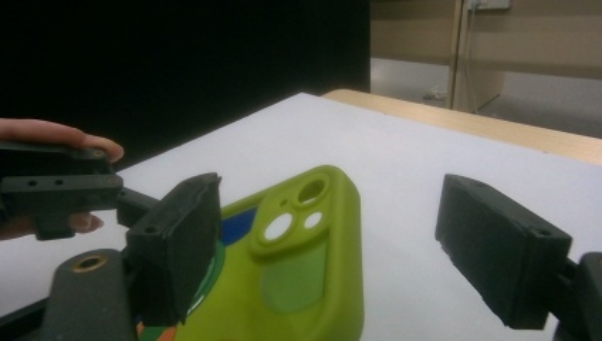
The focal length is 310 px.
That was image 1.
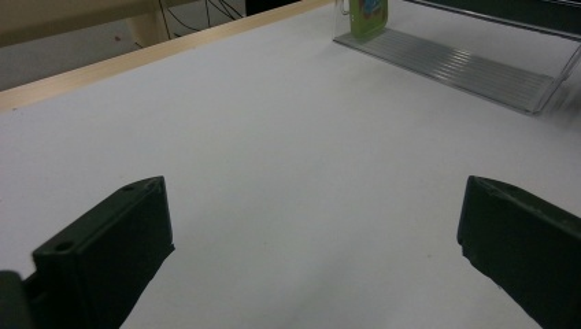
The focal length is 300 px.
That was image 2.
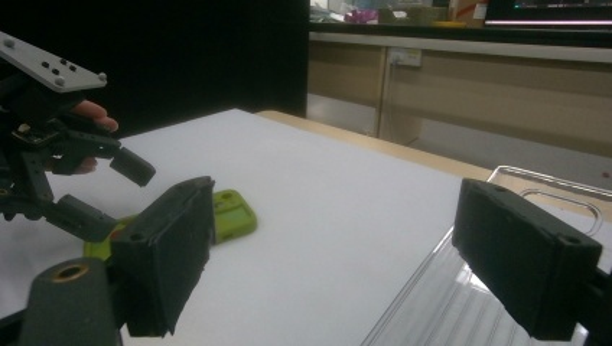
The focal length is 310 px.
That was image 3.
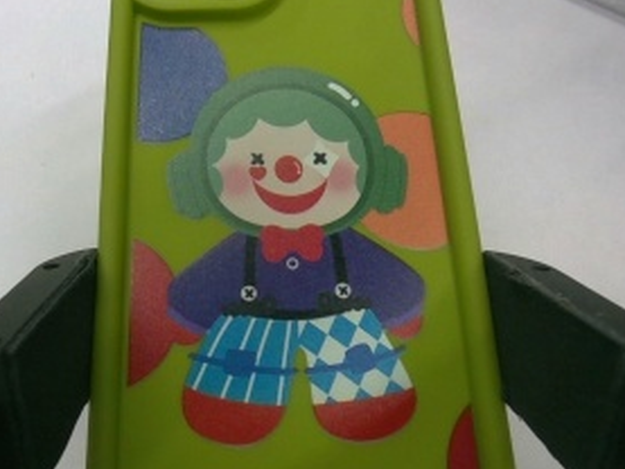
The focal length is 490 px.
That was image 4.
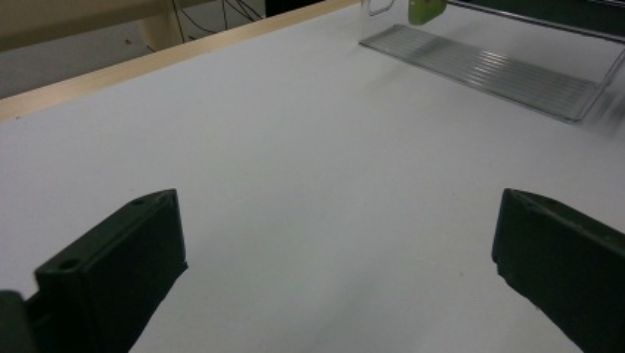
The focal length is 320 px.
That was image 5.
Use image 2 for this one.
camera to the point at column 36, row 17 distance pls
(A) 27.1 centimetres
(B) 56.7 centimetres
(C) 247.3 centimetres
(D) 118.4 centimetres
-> D
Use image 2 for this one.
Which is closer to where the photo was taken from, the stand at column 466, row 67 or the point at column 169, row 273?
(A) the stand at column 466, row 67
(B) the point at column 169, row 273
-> B
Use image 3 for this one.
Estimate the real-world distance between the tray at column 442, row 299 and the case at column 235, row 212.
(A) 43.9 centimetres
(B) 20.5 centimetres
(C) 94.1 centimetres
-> B
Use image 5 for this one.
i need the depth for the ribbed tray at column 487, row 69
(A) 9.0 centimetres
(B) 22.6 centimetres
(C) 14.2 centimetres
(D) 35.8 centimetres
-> D
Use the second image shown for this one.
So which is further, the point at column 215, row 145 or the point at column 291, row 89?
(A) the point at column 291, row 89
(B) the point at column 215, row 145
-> A
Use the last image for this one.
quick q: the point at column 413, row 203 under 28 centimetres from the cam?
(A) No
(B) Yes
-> B
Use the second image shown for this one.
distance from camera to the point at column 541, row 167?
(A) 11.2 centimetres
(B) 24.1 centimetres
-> B
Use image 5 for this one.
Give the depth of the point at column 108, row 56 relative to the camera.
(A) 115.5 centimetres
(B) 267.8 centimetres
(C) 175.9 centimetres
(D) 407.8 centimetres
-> C
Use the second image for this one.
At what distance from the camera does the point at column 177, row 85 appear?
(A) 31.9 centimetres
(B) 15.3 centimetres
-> A
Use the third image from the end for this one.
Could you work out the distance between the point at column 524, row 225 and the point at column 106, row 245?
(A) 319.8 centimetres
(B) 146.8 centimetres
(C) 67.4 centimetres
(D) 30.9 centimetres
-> D
